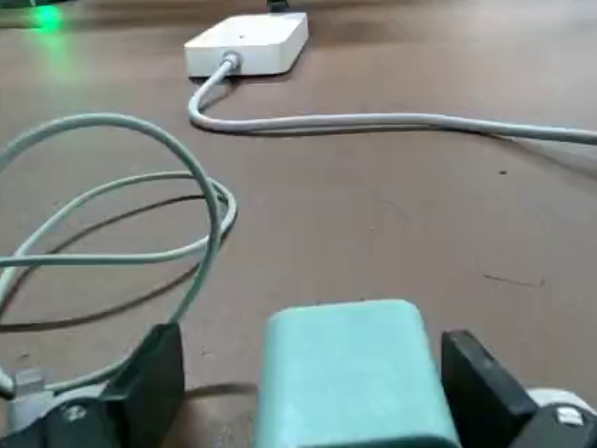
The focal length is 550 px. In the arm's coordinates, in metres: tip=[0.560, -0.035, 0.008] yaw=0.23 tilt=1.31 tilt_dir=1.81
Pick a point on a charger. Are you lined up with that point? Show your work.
Charger: pixel (348, 413)
Going straight down, the gripper lands at: (321, 359)
Offset right in the image ≈ 0.010 m
Offset up in the image ≈ -0.042 m
Image right, in the arm's axes = (cos(yaw), sin(yaw)) = (cos(0.23), sin(0.23)) = (0.974, 0.228)
Image up, in the arm's axes = (-sin(yaw), cos(yaw)) = (-0.228, 0.974)
Move = offset right × image right + offset up × image up = 0.010 × (0.974, 0.228) + (-0.042) × (-0.228, 0.974) = (0.019, -0.039) m
Target = tip + move = (0.560, -0.035) + (0.019, -0.039) = (0.579, -0.074) m
Length of the move = √(0.019² + (-0.039)²) = 0.043 m
Lined up (within 0.02 m)? 0.043 ≥ 0.02, so no
